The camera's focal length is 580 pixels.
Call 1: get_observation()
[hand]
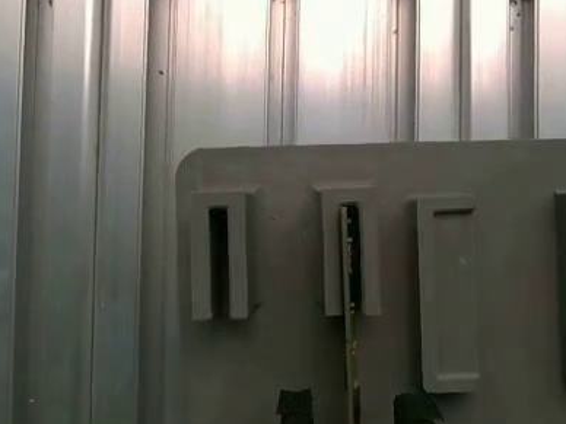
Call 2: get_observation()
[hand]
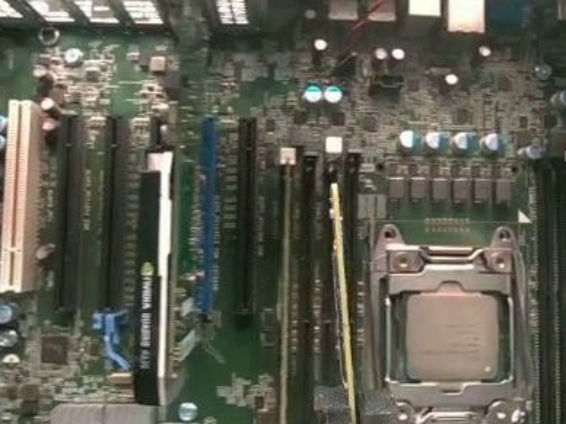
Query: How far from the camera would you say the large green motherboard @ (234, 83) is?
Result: 27.8 cm
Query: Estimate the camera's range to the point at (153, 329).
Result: 20.3 cm
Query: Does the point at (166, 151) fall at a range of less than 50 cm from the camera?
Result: yes
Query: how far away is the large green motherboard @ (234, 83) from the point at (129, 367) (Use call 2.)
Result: 14.1 cm
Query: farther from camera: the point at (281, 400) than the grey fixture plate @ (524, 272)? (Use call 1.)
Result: no
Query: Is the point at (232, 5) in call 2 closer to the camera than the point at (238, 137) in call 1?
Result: no
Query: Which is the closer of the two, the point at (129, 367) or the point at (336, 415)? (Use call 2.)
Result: the point at (336, 415)
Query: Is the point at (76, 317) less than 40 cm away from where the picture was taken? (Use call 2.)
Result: yes
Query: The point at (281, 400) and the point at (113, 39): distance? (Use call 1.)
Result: 12.6 cm
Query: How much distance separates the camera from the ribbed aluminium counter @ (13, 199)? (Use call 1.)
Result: 19.1 cm
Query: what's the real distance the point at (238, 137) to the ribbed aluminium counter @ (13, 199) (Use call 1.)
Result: 7.5 cm
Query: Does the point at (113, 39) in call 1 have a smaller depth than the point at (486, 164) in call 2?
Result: yes
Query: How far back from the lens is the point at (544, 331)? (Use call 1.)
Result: 17.7 cm
